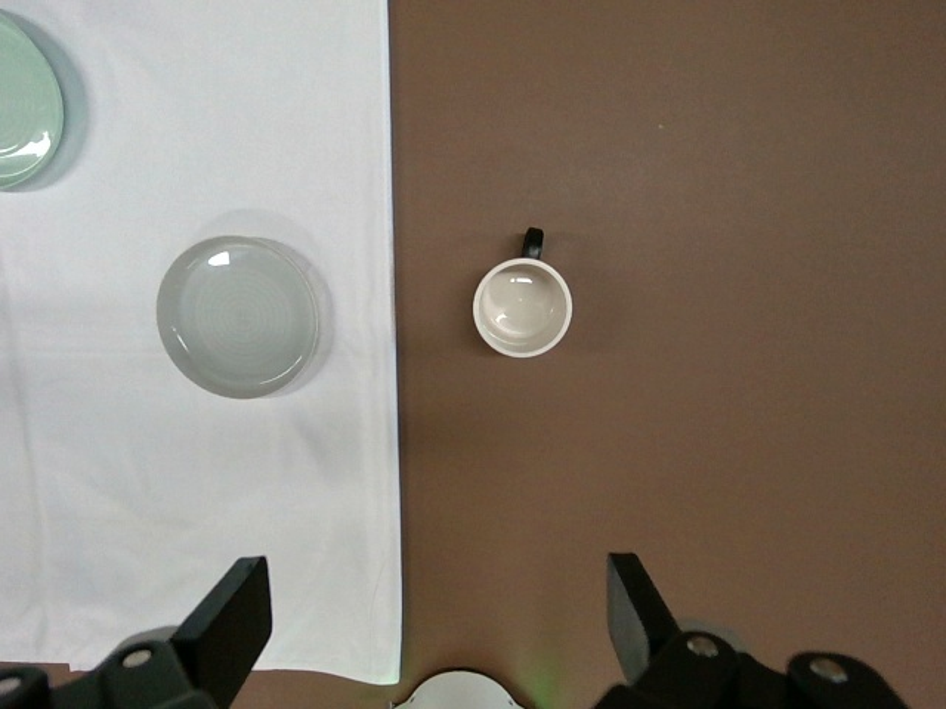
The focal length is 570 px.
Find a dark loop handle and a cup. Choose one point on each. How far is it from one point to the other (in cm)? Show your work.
Dark loop handle: at (534, 237), depth: about 59.8 cm
Cup: at (523, 299), depth: about 62.7 cm
Offset in the image plane: about 6.3 cm
Depth offset = 62.7 - 59.8 = 2.9 cm
Distance = sqrt(offset in the image plane^2 + depth offset^2) = sqrt(6.3^2 + 2.9^2) = 6.9 cm
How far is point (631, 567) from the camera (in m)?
0.136
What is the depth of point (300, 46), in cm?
60.0
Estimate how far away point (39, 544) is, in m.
0.719
